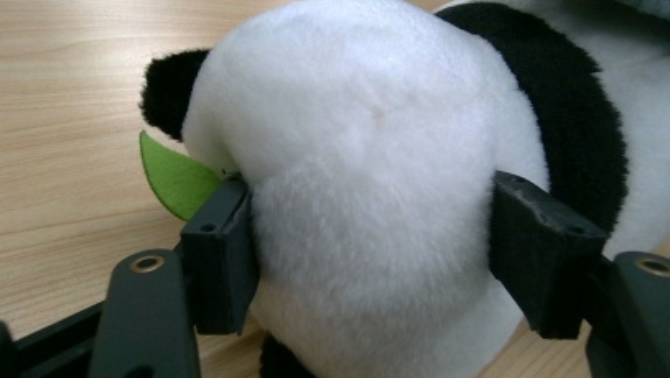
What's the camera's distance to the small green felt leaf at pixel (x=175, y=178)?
about 10.6 cm
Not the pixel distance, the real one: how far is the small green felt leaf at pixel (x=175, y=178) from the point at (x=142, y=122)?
about 10.5 cm
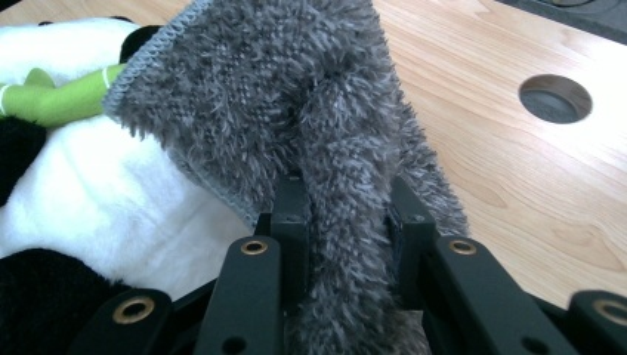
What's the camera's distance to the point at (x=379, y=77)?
about 9.5 cm
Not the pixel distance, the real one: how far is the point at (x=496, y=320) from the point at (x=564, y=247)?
about 18.8 cm
